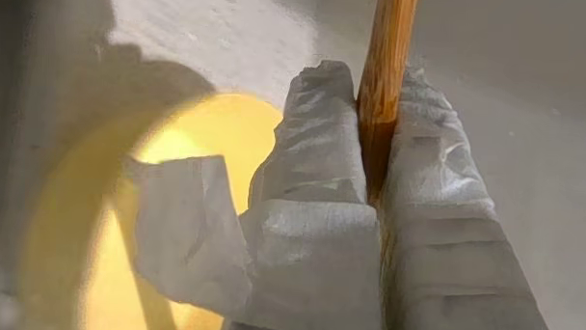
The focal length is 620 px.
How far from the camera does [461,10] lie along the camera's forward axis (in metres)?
0.317

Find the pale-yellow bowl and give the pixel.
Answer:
(201, 149)

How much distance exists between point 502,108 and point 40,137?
211mm

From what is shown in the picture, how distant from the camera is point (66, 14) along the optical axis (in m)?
0.213

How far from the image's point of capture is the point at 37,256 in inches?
8.27

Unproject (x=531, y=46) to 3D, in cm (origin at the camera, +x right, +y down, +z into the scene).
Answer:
(11.6, -5.7, 29.6)

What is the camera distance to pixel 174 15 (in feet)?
0.825

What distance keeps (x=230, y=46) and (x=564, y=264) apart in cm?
18.3

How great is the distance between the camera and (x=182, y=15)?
25.5cm

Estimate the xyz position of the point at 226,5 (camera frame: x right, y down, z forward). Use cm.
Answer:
(-3.0, -7.2, 27.6)

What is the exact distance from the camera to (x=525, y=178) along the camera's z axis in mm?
298

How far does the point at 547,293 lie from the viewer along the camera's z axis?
0.959ft

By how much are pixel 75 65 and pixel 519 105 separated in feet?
0.669

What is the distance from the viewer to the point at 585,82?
28.2 centimetres

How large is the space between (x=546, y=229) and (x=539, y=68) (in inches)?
3.02
